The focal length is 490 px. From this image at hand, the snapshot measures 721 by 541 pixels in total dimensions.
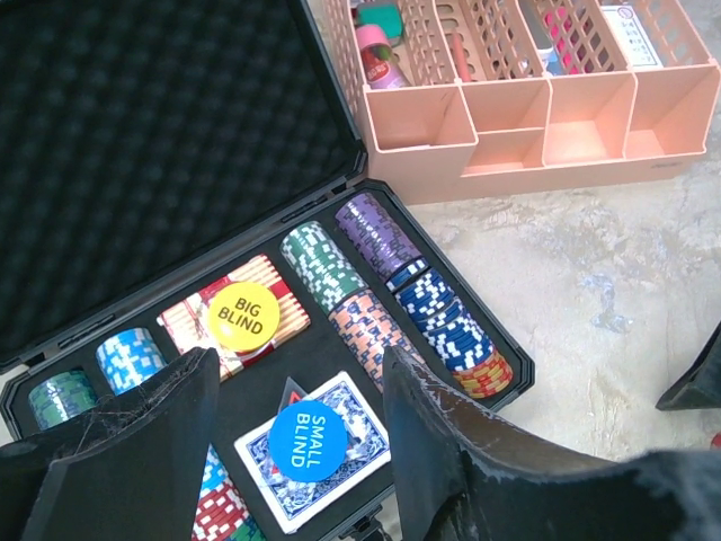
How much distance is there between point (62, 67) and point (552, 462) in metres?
0.376

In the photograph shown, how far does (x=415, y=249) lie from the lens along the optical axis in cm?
37.6

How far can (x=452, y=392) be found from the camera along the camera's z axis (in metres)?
0.105

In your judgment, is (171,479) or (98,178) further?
(98,178)

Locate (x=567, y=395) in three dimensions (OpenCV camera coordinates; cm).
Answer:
(17.1, 10.3, 41.3)

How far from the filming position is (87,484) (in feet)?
0.203

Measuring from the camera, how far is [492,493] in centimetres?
5.7

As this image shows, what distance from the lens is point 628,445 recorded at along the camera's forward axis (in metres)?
0.401

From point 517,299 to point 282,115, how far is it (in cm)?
25.9

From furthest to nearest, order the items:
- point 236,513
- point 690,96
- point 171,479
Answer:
point 690,96 → point 236,513 → point 171,479

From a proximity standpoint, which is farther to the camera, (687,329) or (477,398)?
(687,329)

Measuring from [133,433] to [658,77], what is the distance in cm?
52.9

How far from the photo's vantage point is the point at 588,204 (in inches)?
19.33

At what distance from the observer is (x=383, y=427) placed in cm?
32.7

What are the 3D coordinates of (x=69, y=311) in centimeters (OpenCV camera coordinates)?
(-21.6, 3.0, 34.1)

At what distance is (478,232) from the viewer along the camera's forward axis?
465 mm

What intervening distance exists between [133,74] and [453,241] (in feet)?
0.983
